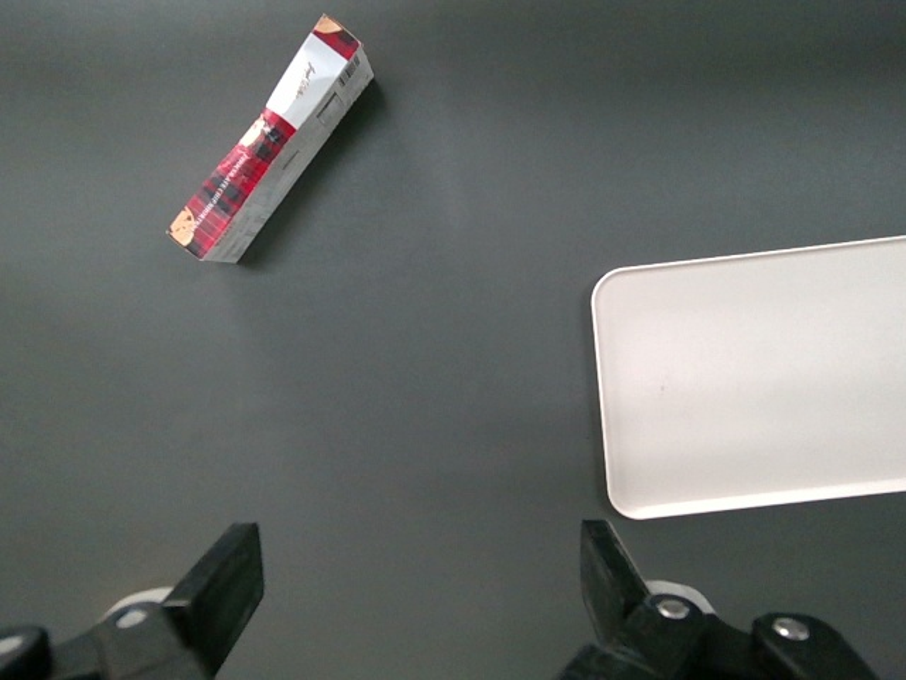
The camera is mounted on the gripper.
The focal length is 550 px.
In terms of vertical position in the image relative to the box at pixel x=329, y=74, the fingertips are further down.
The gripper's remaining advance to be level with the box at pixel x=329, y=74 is 35 cm.
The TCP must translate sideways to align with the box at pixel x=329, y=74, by 9 cm left.
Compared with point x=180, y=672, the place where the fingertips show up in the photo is higher.
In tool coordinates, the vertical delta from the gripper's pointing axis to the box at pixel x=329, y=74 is 23 cm up.
